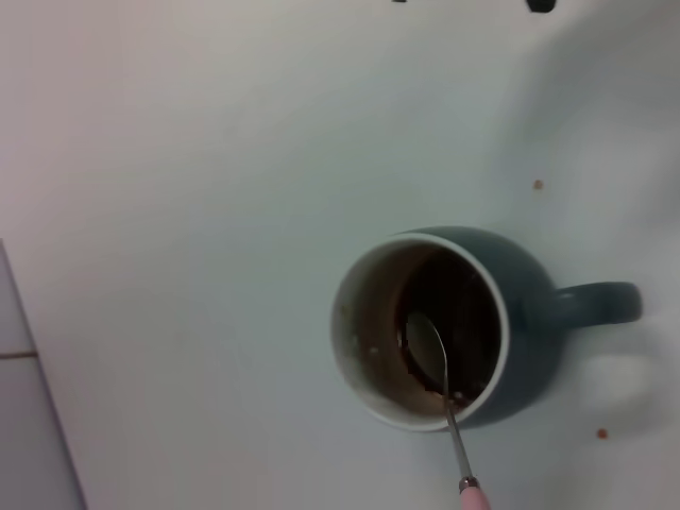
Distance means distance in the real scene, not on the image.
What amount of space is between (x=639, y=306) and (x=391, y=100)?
0.17 meters

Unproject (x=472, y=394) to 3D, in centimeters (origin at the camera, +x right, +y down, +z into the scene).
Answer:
(6.8, 6.6, 31.5)

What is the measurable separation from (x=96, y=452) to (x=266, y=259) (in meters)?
0.20

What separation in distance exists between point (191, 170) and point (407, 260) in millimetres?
191

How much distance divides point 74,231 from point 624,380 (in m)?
0.39

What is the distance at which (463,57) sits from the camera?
0.34 metres

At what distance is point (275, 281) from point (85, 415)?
19.7cm

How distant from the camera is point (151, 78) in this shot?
0.46m

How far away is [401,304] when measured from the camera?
0.33 m

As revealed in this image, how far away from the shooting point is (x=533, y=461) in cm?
31.6

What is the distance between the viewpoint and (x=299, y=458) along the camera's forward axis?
1.263 feet

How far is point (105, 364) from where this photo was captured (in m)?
0.47

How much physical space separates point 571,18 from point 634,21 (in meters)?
0.03

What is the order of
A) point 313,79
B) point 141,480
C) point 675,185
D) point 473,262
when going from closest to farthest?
1. point 473,262
2. point 675,185
3. point 313,79
4. point 141,480

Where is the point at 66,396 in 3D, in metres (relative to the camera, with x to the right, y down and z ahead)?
(-0.200, 0.105, 0.492)

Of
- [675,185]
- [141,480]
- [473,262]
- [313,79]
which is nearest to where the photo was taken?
[473,262]

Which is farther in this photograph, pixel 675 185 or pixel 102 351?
pixel 102 351

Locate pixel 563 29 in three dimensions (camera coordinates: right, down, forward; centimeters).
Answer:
(11.2, -11.1, 31.7)

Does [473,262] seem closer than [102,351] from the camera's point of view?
Yes

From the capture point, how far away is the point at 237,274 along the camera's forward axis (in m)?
0.41

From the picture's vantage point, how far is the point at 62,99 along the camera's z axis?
507mm

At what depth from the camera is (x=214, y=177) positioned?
427 mm

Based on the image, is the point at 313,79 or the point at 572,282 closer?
the point at 572,282
